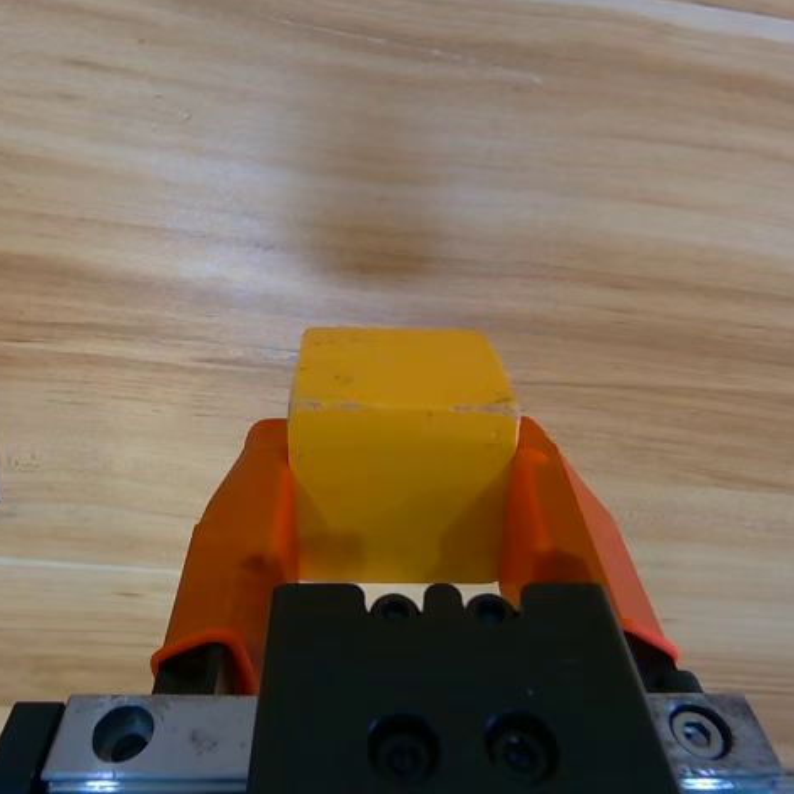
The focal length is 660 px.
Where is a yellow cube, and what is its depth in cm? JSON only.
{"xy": [403, 415], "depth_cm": 12.0}
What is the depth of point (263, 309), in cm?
21.6
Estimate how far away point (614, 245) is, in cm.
21.1
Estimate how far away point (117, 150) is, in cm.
19.1
